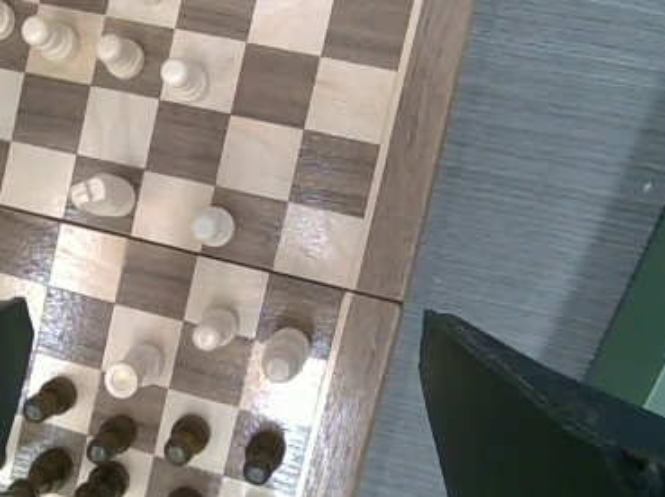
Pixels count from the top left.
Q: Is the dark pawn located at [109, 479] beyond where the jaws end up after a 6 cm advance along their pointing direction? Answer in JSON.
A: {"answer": false}
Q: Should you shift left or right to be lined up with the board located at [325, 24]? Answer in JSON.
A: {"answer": "right"}
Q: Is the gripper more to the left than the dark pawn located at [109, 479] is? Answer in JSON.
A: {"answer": false}
